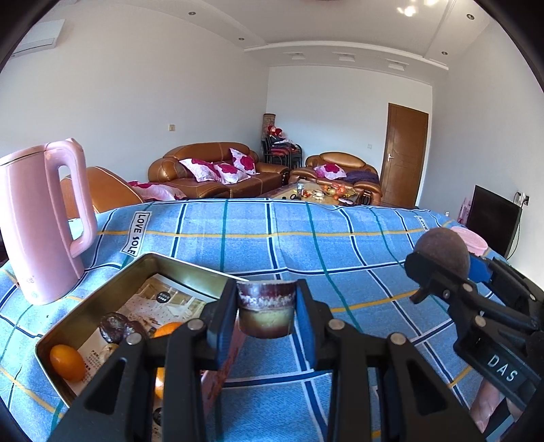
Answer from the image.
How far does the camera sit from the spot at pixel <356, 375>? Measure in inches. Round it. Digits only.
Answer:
2
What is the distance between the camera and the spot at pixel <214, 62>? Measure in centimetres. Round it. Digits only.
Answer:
234
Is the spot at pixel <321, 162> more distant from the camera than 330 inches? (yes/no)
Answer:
no
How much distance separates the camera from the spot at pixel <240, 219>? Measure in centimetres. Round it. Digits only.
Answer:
36
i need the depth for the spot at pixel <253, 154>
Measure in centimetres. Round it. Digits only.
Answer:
344
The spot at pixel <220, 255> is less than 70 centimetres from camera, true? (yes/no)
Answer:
yes
